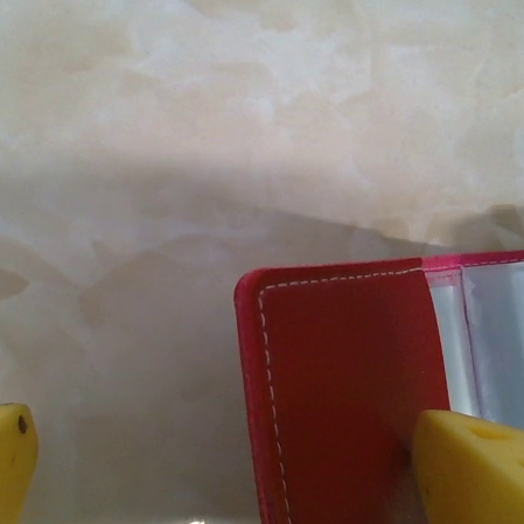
How far vertically does the red stitched card holder at x=341, y=340 sit from the gripper's forward line, in the gripper's own frame?
up: 0.018 m
In the left-right direction, how far is the red stitched card holder at x=341, y=340 from the fingers?
(1) right: 0.023 m (2) left: 0.023 m
1
Along the approach direction, how far must the gripper still advance to reach the red stitched card holder at x=341, y=340?
0.007 m
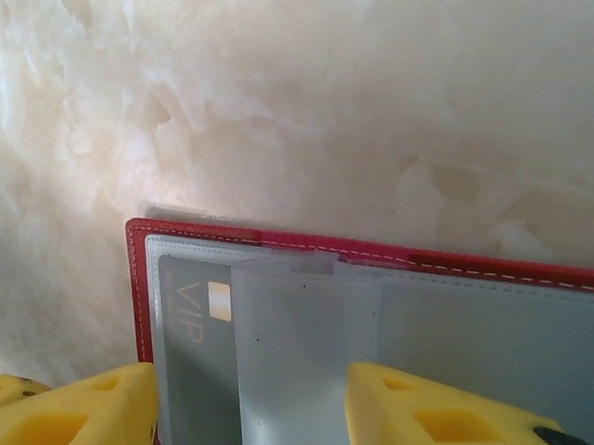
How far vertically does the red card holder at x=379, y=255 sit from the gripper's forward line, in the gripper's own frame?
(1) up: 0.023 m (2) down: 0.023 m
1
In the left-right direction, how far is the wallet at x=254, y=318 from the fingers?
right: 0.001 m
Along the approach direction, how far must the gripper still advance to reach the red card holder at x=379, y=255?
0.017 m
